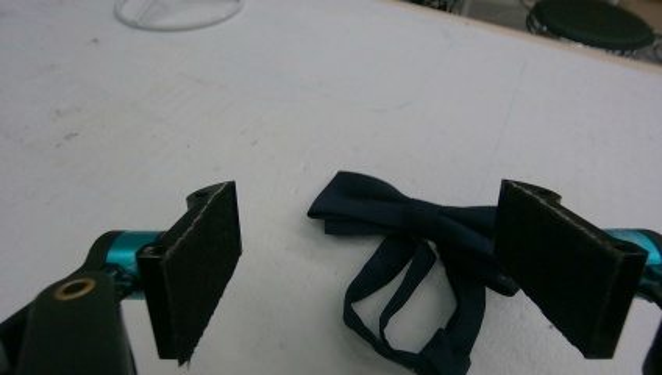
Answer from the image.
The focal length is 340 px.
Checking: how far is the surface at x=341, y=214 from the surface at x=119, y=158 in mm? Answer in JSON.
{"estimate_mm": 155}
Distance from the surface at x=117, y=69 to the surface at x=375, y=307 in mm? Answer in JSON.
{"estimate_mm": 291}
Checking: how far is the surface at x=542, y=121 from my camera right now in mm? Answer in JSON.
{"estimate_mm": 263}
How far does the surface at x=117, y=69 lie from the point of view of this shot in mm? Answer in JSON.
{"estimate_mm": 292}
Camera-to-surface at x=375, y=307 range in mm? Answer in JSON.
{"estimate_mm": 163}
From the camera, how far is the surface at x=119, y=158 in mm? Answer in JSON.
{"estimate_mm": 222}
